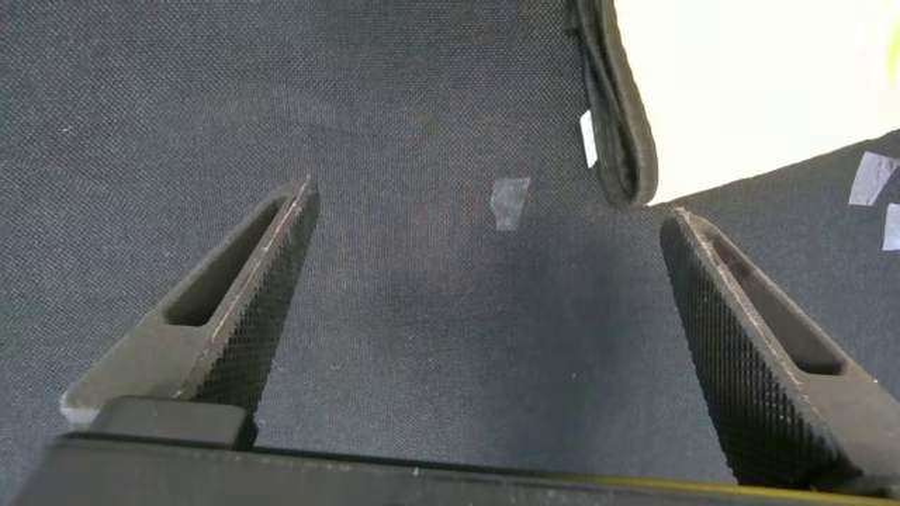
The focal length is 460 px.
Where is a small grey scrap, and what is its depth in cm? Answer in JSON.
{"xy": [511, 189], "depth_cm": 22.0}
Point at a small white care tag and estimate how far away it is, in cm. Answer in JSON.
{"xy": [585, 121], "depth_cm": 21.9}
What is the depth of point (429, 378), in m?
0.23
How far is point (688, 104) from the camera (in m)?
0.21
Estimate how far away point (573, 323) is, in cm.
23.8
